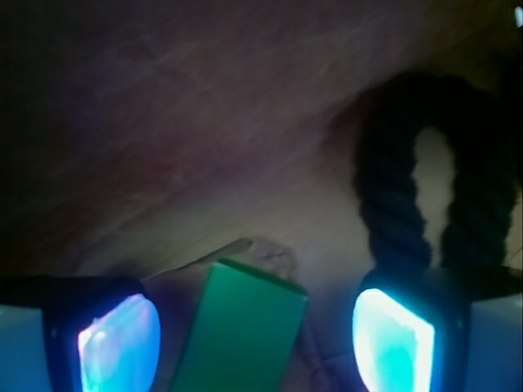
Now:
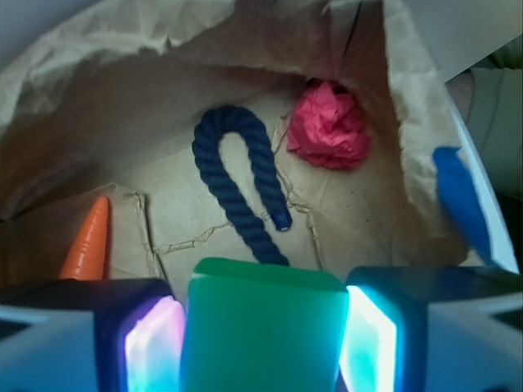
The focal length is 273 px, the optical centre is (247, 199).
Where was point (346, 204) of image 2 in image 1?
out of view
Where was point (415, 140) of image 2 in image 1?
out of view
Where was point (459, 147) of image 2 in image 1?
out of view
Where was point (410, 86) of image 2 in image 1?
out of view
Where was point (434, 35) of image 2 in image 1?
out of view
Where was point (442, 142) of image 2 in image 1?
out of view
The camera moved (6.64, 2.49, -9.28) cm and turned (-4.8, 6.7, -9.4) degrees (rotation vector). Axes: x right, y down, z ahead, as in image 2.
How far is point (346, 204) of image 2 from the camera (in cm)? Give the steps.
Same point in image 1: out of view, so can't triangulate
Depth by eye ≈ 20.0 cm
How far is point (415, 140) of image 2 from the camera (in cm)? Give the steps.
Same point in image 1: out of view, so can't triangulate
Depth by eye ≈ 11.2 cm
